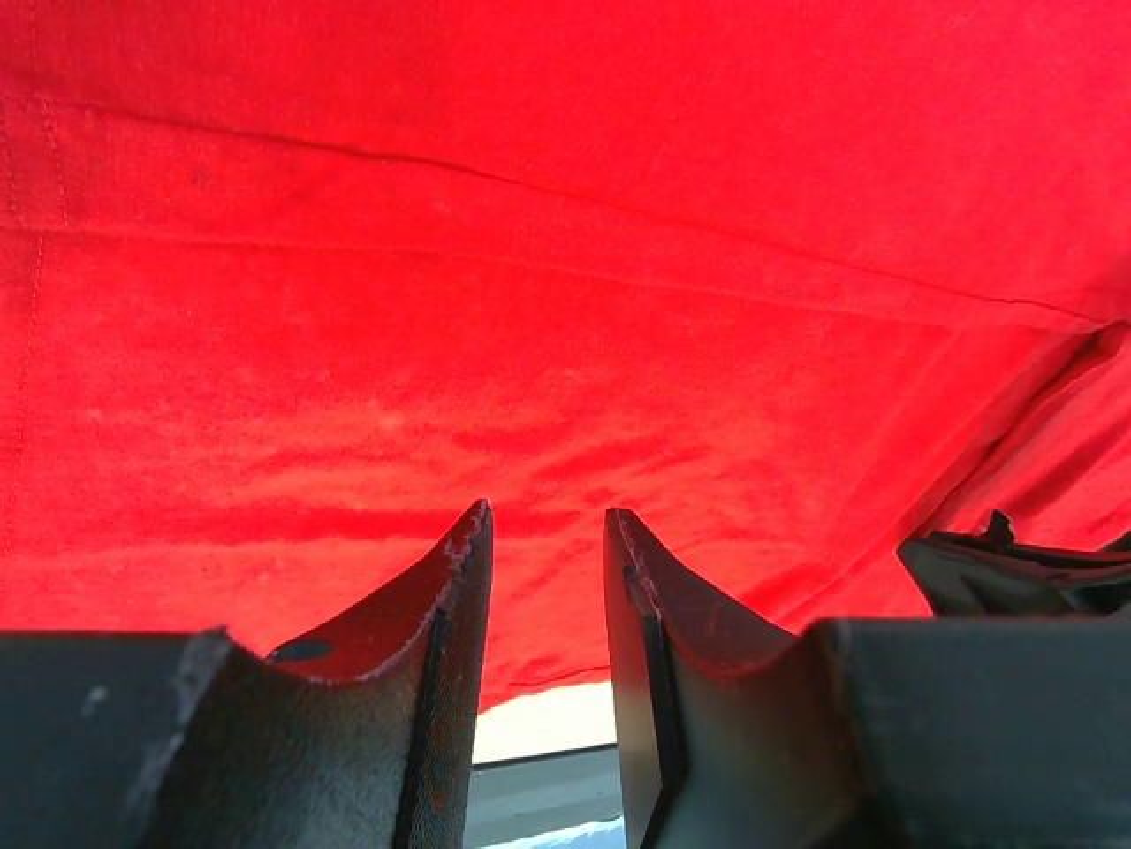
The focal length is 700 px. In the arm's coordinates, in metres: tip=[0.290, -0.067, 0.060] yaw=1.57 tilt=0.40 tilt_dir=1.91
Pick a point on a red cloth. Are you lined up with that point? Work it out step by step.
Red cloth: pixel (764, 275)
Spot straight below the gripper: (484, 381)
Gap right in the picture ≈ 0.081 m
Gap up in the picture ≈ 0.016 m
Picture right, in the arm's axes = (cos(yaw), sin(yaw)) = (cos(1.57), sin(1.57)) = (0.001, 1.000)
Picture up, in the arm's axes = (-sin(yaw), cos(yaw)) = (-1.000, 0.001)
Move = gap right × picture right + gap up × picture up = 0.081 × (0.001, 1.000) + 0.016 × (-1.000, 0.001) = (-0.016, 0.081) m
Goal = tip + move = (0.290, -0.067) + (-0.016, 0.081) = (0.274, 0.014) m
Length of the move = √((-0.016)² + 0.081²) = 0.083 m
Lined up (within 0.02 m)? 0.083 ≥ 0.02, so no
